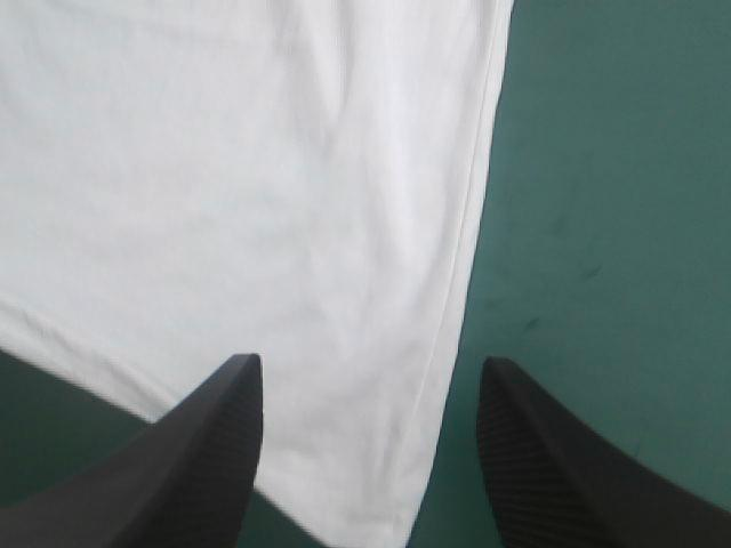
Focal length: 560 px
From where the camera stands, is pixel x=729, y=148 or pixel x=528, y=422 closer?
pixel x=528, y=422
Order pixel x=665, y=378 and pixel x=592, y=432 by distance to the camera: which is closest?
pixel x=592, y=432
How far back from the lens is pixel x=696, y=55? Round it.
around 24 cm
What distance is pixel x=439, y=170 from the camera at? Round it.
around 26 cm
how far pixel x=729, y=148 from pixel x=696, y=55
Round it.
around 4 cm
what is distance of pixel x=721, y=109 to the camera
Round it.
around 24 cm
